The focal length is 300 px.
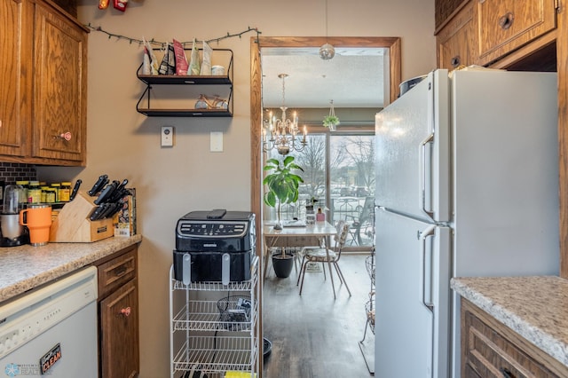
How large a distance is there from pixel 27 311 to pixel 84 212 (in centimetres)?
67

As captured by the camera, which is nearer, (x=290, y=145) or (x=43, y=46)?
(x=43, y=46)

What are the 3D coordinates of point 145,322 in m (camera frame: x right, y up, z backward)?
(-0.87, -0.83, -1.89)

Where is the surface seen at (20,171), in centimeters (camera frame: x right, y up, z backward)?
(-155, 10, -179)

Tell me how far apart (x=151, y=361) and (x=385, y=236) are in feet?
5.32

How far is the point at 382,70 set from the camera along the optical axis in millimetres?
3572

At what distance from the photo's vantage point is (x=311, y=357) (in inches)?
86.8

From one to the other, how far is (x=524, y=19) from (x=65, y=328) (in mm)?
2165

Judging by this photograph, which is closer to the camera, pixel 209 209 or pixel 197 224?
pixel 197 224

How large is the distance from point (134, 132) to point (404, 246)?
1680 millimetres

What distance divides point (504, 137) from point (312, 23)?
1328 mm

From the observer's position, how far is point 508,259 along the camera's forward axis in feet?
3.54

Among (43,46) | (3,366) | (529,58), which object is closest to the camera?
(3,366)

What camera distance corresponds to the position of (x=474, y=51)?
1.47 m

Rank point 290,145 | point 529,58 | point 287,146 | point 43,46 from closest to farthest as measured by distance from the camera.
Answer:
1. point 529,58
2. point 43,46
3. point 287,146
4. point 290,145

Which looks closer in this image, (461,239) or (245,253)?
(461,239)

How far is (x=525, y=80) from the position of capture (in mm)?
1082

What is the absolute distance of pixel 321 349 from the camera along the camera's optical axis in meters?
2.31

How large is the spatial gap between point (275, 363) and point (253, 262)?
91 cm

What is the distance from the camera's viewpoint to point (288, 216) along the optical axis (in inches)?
210

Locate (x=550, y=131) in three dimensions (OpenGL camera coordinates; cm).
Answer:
(95, 20, -108)

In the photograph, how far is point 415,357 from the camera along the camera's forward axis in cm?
122

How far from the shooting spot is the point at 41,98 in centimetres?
154
